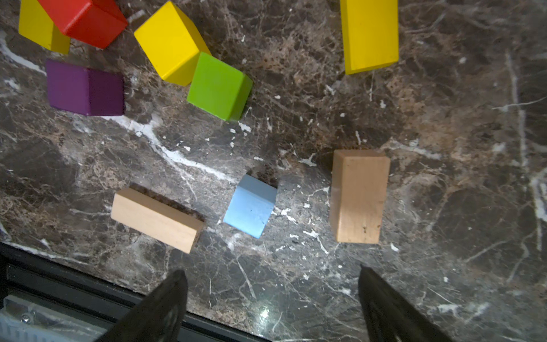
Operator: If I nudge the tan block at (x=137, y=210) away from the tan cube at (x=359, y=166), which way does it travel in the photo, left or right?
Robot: left
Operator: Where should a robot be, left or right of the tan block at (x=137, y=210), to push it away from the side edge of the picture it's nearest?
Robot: left
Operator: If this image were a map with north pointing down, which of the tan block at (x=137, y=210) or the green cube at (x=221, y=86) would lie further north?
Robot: the tan block
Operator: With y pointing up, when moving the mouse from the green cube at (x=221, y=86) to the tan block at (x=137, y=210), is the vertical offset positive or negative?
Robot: negative
